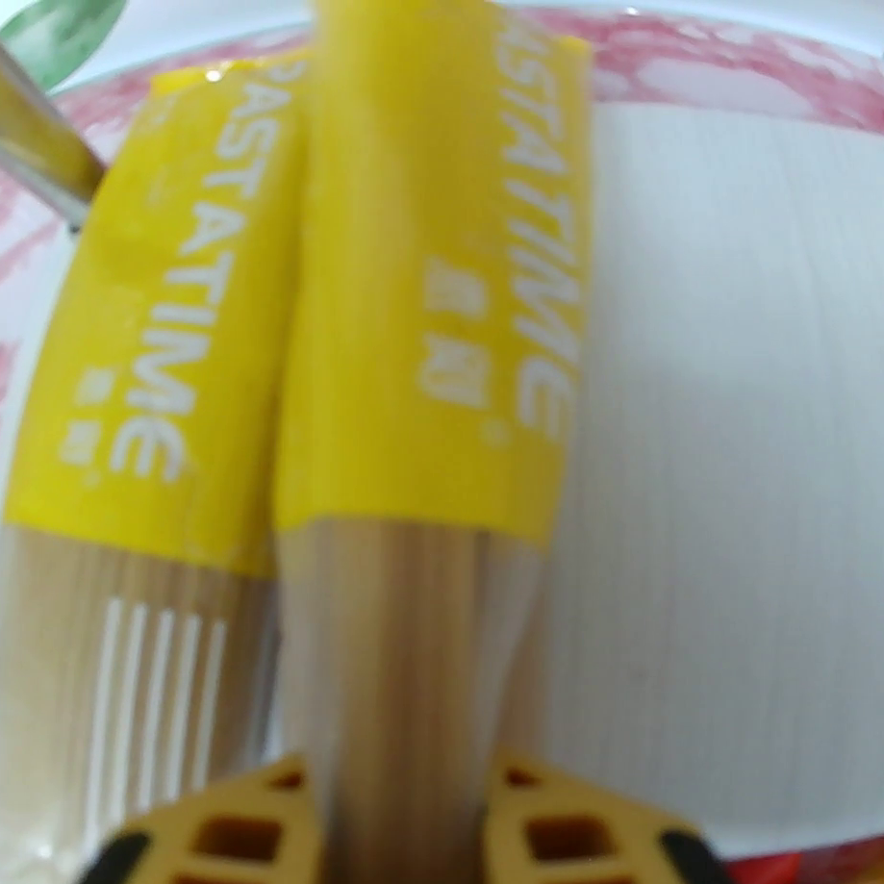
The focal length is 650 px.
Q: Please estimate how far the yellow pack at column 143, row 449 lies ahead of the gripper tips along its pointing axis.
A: 55mm
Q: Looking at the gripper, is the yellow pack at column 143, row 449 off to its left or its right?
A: left
